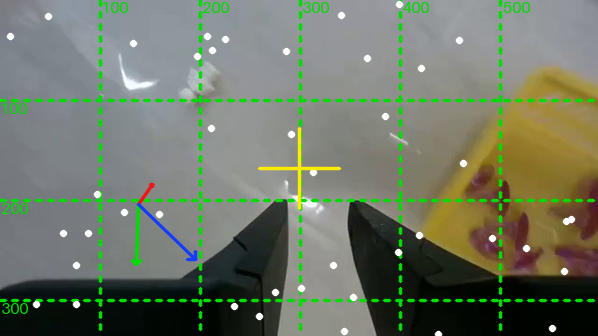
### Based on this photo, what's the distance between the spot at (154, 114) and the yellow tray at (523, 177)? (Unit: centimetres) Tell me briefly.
26.4 centimeters

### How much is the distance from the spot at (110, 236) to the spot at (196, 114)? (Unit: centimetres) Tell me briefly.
roughly 13.0 centimeters

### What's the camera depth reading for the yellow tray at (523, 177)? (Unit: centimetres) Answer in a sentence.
It's roughly 18.9 centimeters from the lens.

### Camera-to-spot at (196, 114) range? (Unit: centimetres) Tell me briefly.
About 23.3 centimeters.

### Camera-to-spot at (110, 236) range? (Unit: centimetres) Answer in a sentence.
The camera is 25.7 centimeters from the spot at (110, 236).

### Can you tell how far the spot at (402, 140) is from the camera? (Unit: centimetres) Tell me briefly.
Depth: 20.6 centimeters.

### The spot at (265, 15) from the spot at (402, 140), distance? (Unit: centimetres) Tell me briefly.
Just about 13.0 centimeters.

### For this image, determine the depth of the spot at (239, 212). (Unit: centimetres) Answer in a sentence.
That's 23.2 centimeters.

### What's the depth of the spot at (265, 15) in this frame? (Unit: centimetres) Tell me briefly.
21.6 centimeters, roughly.

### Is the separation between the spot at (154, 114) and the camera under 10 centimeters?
Nope.

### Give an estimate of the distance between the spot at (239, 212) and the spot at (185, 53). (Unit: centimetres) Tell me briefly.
About 12.7 centimeters.

